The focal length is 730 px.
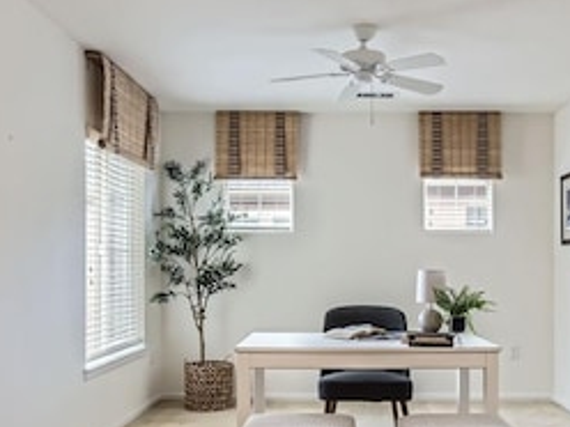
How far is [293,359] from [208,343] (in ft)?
9.02

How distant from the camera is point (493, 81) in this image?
5.08 metres

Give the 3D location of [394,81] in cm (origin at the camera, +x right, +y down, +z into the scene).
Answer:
(62, -72, 412)

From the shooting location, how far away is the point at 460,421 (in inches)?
114

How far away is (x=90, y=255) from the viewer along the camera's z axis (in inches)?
189

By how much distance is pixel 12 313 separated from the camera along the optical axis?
3496mm

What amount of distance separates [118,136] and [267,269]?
185 centimetres

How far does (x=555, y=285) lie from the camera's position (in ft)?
19.6

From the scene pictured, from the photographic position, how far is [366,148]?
20.3 feet

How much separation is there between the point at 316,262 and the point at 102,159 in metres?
2.00

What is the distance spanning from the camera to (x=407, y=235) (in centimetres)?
613

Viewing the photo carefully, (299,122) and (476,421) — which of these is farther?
(299,122)

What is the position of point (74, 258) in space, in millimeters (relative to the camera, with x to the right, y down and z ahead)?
(-1214, 277, 4366)

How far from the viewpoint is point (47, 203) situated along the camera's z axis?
3.98 meters

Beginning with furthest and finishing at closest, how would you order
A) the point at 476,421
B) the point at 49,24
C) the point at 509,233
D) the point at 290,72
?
the point at 509,233
the point at 290,72
the point at 49,24
the point at 476,421

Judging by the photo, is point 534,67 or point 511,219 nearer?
point 534,67

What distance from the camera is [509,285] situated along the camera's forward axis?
19.8ft

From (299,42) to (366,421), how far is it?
8.80 feet

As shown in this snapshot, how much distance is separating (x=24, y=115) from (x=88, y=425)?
1.89 meters

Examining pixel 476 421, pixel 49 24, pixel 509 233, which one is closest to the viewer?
pixel 476 421

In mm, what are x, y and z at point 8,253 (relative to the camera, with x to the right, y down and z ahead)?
(-1270, 200, 3488)

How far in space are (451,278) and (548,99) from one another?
165 cm
